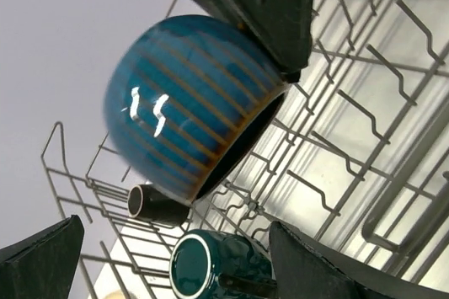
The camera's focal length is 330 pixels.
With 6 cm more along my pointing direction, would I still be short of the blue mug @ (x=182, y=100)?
no

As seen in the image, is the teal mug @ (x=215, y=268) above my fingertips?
No.

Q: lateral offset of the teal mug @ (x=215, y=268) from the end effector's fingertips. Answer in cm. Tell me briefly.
It comes to 3.1 cm right.

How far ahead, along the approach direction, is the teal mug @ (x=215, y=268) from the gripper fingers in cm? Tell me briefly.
Roughly 6.4 cm ahead of the tips.

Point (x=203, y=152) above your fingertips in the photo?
Yes.

